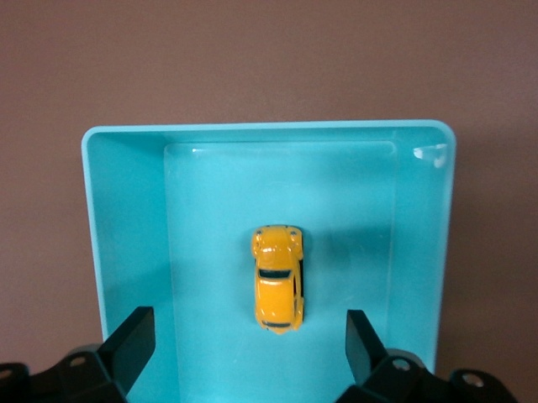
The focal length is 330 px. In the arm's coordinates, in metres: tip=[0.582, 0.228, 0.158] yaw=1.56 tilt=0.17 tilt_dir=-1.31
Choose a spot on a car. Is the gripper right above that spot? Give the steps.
Car: at (277, 243)
Spot straight below the gripper: (283, 255)
Gap right in the image ≈ -0.005 m
Gap up in the image ≈ 0.010 m
Image right, in the arm's axes = (cos(yaw), sin(yaw)) = (cos(1.56), sin(1.56)) = (0.011, 1.000)
Image up, in the arm's axes = (-sin(yaw), cos(yaw)) = (-1.000, 0.011)
Move = gap right * image right + gap up * image up = -0.005 * (0.011, 1.000) + 0.010 * (-1.000, 0.011) = (-0.010, -0.005) m
Goal = tip + move = (0.582, 0.228) + (-0.010, -0.005) = (0.572, 0.223) m
Distance to move = sqrt((-0.010)^2 + (-0.005)^2) = 0.011 m
Lined up (within 0.02 m)? 0.011 < 0.02, so yes
